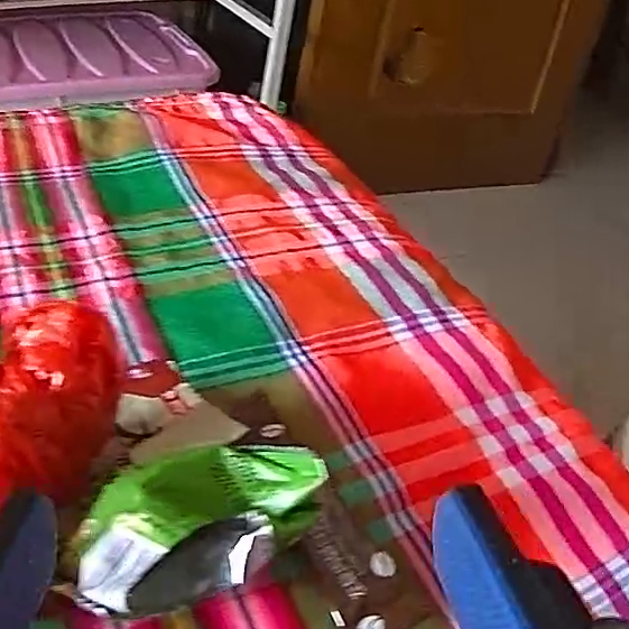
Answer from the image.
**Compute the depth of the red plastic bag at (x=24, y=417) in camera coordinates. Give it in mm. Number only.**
170

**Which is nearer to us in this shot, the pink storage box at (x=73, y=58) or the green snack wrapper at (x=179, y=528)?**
green snack wrapper

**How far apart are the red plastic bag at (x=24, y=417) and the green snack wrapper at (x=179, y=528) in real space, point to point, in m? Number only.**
0.050

